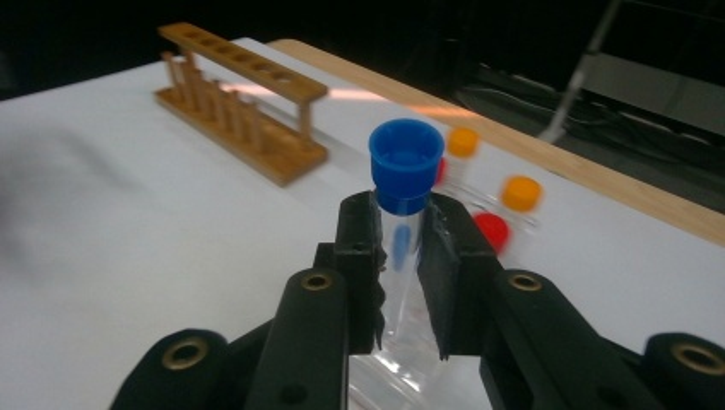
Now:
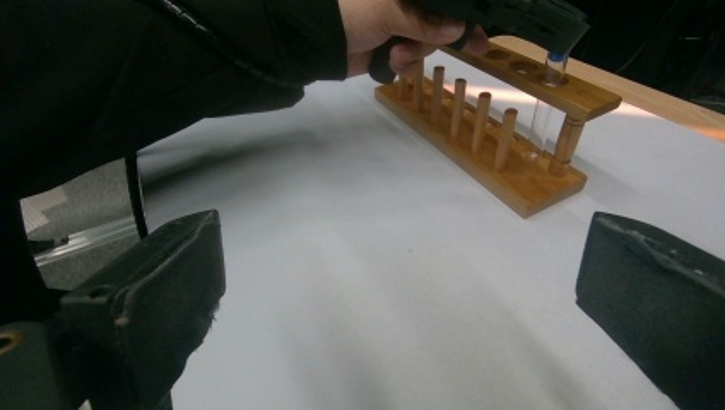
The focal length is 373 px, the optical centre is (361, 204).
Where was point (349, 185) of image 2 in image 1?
[126, 183]
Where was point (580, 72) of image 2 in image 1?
[340, 70]
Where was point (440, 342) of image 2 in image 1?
[205, 293]
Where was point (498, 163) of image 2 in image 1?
[258, 147]
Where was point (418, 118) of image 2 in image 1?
[192, 116]
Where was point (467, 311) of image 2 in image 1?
[230, 265]
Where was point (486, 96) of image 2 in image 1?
[234, 93]
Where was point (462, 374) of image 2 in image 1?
[222, 311]
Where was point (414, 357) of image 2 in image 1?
[183, 309]
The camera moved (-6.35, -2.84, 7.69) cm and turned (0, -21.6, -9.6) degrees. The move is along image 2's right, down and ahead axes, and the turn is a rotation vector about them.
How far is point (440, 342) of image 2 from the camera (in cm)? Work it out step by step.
In image 1: (205, 293)
Lens distortion: small
Corrected for the turn = (205, 293) rotated by (0, 21.6, 9.6) degrees = (342, 272)
Shift in x = 342 − 440 = -98 px
Pixels from centre = 342 − 361 = -19 px
Depth = (focal length × move right − pixels from centre × move ahead) ÷ shift = (373 × (-6.35) − (-19) × 7.69) ÷ (-98) = (-2368.55 − (-146.11)) ÷ (-98) = -2222.44 ÷ (-98) = 22.7 cm
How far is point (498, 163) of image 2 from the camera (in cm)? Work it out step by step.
In image 1: (258, 147)
Lens distortion: small
Corrected for the turn = (258, 147) rotated by (0, 21.6, 9.6) degrees = (411, 144)
Shift in x = 411 − 498 = -87 px
Pixels from centre = 411 − 361 = 50 px
Depth = (focal length × move right − pixels from centre × move ahead) ÷ shift = (373 × (-6.35) − 50 × 7.69) ÷ (-87) = (-2368.55 − 384.5) ÷ (-87) = -2753.05 ÷ (-87) = 31.6 cm
